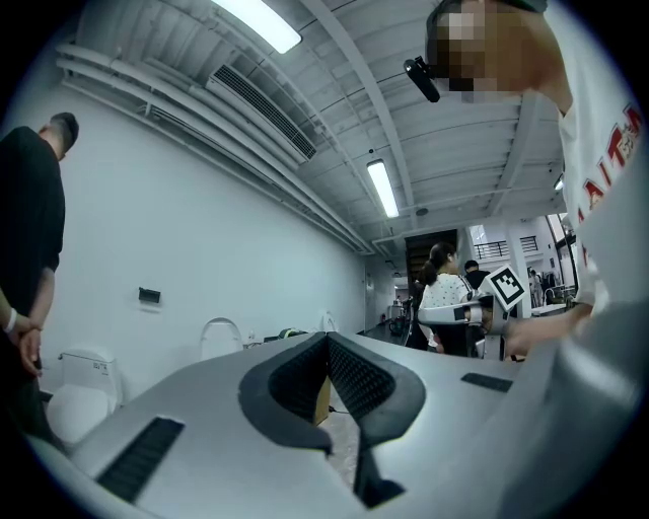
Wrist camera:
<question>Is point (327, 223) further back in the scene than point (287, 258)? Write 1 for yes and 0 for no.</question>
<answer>1</answer>
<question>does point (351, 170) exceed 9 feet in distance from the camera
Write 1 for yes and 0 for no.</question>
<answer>0</answer>
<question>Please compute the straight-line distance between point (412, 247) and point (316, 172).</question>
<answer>9.9 feet</answer>
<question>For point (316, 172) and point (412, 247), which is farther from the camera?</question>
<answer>point (412, 247)</answer>
